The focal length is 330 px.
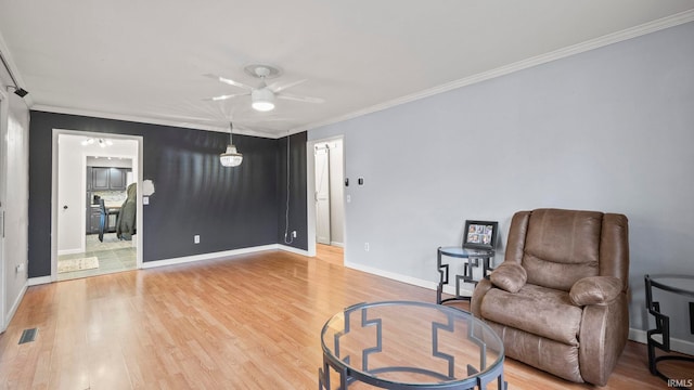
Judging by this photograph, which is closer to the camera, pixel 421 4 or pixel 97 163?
pixel 421 4

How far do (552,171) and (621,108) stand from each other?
69 centimetres

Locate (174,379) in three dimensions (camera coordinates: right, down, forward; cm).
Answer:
(-111, 119, 210)

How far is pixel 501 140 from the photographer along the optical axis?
334 centimetres

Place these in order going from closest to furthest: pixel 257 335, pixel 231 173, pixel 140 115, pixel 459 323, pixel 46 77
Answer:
pixel 459 323, pixel 257 335, pixel 46 77, pixel 140 115, pixel 231 173

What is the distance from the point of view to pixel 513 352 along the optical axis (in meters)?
2.24

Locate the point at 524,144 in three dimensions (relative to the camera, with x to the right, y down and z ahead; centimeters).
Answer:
(172, -49, 316)

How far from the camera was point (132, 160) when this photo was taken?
8664 mm

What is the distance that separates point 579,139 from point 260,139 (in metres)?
5.33

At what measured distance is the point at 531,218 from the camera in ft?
9.30

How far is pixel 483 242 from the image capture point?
131 inches

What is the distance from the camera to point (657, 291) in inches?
96.7

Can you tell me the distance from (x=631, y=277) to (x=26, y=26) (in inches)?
194

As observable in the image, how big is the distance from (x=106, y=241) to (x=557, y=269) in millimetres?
9161

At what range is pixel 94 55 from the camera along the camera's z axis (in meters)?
2.84

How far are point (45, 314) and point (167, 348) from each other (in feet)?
5.80

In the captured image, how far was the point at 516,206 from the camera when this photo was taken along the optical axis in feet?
10.6

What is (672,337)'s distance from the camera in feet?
7.89

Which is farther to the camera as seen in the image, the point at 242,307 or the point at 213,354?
the point at 242,307

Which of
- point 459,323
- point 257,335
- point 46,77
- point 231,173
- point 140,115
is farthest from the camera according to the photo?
point 231,173

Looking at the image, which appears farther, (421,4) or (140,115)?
(140,115)

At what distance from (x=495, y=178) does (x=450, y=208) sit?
2.01 ft

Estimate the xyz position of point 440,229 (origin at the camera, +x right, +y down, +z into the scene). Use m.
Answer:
(1.11, 0.41, 3.86)
